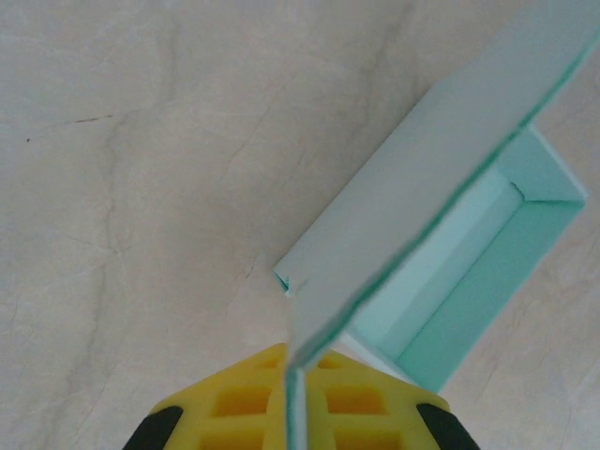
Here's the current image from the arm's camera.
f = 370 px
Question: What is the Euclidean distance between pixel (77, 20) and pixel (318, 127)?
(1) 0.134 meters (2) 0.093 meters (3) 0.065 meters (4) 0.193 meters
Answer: 1

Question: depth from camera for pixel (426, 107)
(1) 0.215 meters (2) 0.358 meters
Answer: 1

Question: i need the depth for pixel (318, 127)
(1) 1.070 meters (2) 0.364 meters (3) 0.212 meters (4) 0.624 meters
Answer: 3

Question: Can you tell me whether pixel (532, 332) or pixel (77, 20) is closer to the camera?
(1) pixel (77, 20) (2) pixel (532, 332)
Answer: 1

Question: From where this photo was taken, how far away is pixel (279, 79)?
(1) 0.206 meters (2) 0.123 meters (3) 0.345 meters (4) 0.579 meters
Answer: 1

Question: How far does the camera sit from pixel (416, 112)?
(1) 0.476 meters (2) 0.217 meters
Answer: 2

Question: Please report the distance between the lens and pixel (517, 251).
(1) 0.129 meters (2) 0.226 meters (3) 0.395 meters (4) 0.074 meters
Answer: 2

